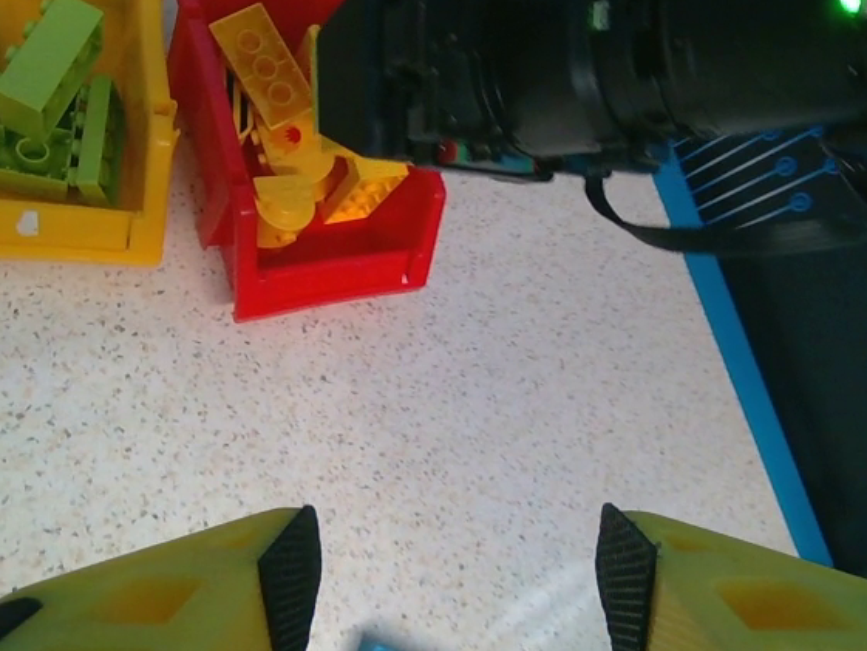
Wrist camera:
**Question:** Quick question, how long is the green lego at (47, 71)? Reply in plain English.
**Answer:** My estimate is 0.071 meters.

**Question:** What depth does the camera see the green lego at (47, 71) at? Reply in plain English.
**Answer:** Roughly 0.269 meters from the viewpoint.

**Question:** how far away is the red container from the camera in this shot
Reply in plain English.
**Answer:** About 0.348 meters.

